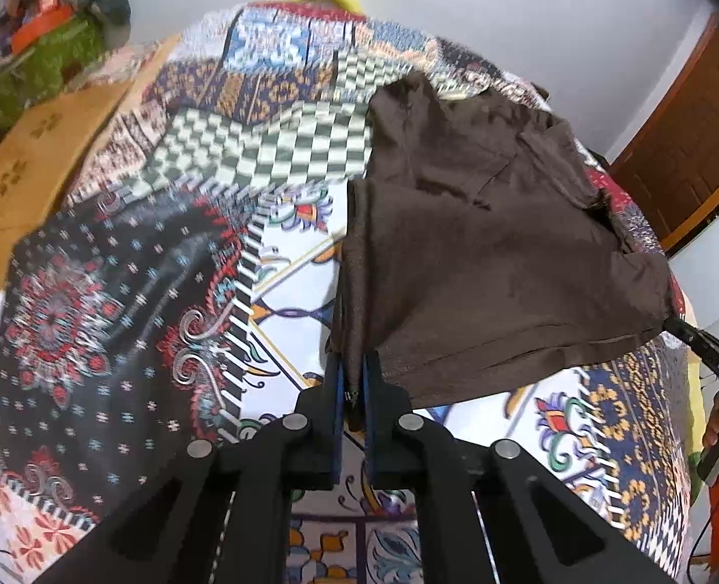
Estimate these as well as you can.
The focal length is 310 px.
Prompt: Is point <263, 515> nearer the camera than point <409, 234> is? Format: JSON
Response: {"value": true}

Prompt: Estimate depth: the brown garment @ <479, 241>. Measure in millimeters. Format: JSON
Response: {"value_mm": 178}

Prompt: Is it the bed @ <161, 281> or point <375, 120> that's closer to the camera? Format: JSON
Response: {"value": "bed @ <161, 281>"}

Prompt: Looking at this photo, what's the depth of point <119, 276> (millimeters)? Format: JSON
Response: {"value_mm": 156}

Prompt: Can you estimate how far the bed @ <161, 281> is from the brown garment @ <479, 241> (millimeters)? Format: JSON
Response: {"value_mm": 198}

